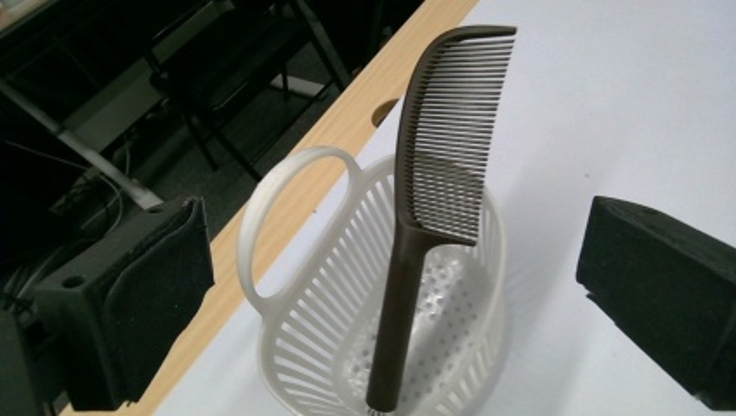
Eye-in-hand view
- Work out how far pixel (47, 104) is from the camera's viewpoint. (in centimeters) Leave out the unit.
= 111.6
- In this image, which is closer: pixel (295, 344) or pixel (233, 18)?
= pixel (295, 344)
- Quick one: pixel (84, 226) nearer the lens than pixel (424, 305)? Reply YES or NO.
= NO.
- Which of these two is further from the camera: pixel (473, 321), pixel (108, 94)?
= pixel (108, 94)
